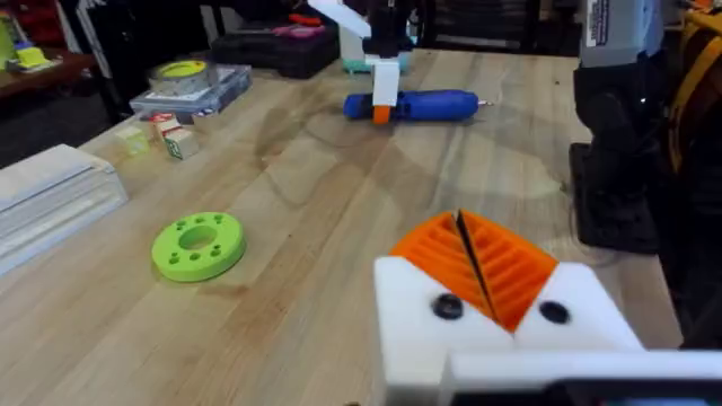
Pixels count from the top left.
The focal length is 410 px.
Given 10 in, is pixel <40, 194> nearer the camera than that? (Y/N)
N.

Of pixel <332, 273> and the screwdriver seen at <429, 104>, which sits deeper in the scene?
The more distant is the screwdriver seen at <429, 104>.

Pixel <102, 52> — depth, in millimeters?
Around 2260 mm.

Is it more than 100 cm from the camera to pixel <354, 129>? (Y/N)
N.

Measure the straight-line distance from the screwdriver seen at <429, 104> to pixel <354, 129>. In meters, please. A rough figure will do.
Straight line: 0.12 m.

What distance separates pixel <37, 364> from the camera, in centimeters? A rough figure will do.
That's 33 cm.

